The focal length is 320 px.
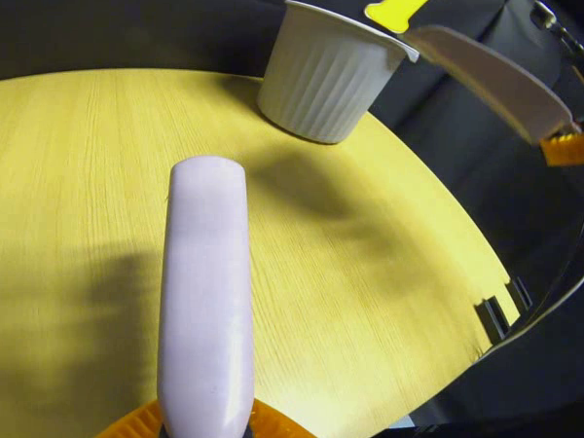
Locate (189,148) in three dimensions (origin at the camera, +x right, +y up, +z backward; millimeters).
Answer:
(-119, 100, -356)

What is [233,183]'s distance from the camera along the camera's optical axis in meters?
0.143

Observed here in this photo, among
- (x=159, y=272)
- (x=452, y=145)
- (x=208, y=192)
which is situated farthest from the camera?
(x=452, y=145)

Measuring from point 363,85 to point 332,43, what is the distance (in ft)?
0.277

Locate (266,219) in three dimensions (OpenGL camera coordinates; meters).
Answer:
(-0.026, -0.001, -0.319)

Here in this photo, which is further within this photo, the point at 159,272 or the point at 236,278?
the point at 159,272

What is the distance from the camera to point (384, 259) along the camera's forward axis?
358 mm

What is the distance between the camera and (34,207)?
20.9 cm

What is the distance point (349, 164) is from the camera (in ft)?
1.609

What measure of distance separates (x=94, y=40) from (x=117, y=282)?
20.22 inches

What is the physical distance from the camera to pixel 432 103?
819mm

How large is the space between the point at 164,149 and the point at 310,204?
0.186 m

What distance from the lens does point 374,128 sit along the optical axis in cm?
69.3

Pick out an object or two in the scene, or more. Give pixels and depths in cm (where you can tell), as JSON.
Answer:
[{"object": "lilac broom", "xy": [205, 292], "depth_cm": 10.7}, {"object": "dustpan", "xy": [494, 78]}, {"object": "bin", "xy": [323, 83], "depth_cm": 41.8}]

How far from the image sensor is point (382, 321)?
289 mm

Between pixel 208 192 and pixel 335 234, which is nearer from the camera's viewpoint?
pixel 208 192

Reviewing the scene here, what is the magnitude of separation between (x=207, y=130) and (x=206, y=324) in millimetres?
359

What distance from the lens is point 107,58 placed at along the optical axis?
44.4cm
